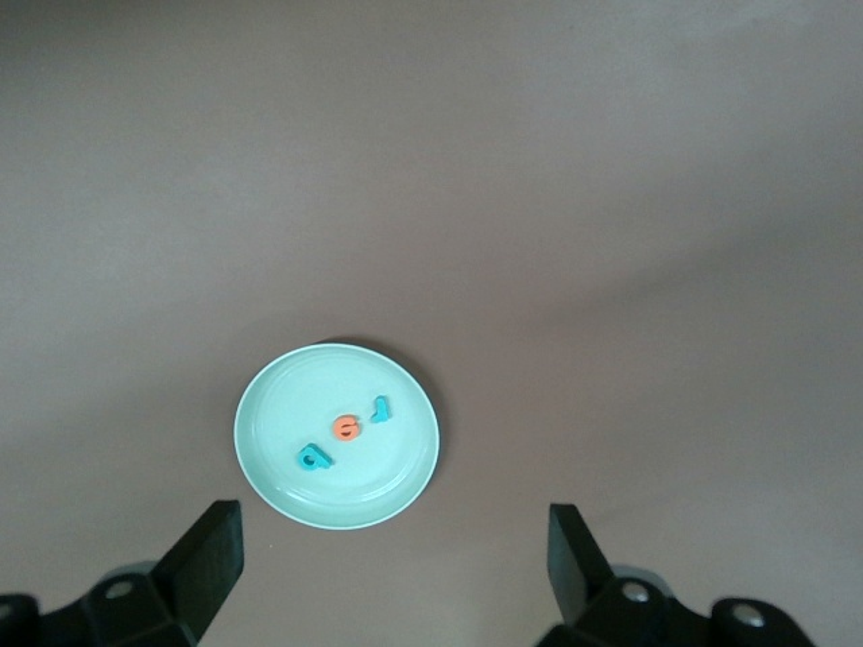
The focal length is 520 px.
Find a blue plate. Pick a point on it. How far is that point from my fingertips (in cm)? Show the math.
Where the fingertips would meet: pixel (400, 515), depth ≈ 16.4 cm
Blue plate: pixel (337, 437), depth ≈ 52.3 cm
Ahead = object depth - fingertip depth = 52.3 - 16.4 = 35.9 cm
Right of the fingertips ≈ -8.6 cm
Down from the fingertips ≈ 5.2 cm
Straight-line distance = sqrt(ahead^2 + right^2 + down^2) = sqrt(35.9^2 + (-8.6)^2 + 5.2^2) = 37.3 cm
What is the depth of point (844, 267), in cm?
49.0
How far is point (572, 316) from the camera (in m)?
0.501
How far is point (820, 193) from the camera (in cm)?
47.3
